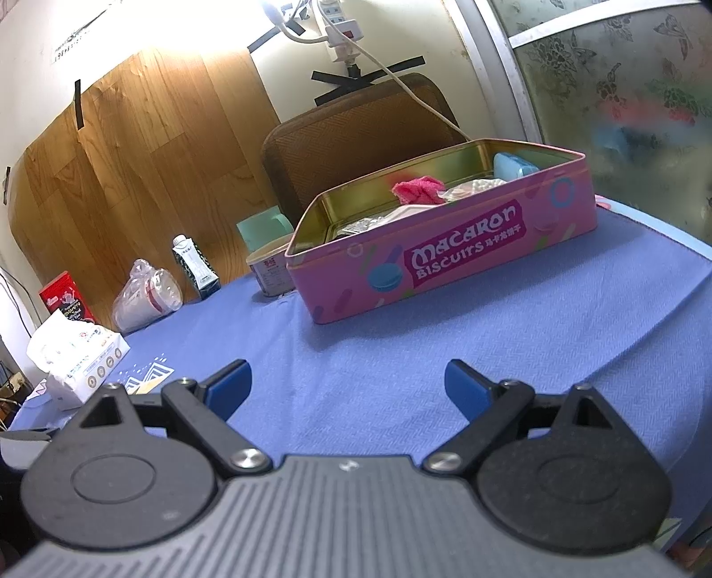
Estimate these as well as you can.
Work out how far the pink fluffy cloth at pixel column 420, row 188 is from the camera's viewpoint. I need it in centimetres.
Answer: 41.5 centimetres
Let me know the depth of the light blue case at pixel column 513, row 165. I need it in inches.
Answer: 12.9 inches
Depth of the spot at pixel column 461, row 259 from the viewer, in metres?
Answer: 0.261 metres
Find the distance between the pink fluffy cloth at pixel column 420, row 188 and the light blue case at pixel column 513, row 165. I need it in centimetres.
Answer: 12.9 centimetres
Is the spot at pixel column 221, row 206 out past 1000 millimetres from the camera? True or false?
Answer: False
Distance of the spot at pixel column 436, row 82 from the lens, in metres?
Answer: 0.548 metres
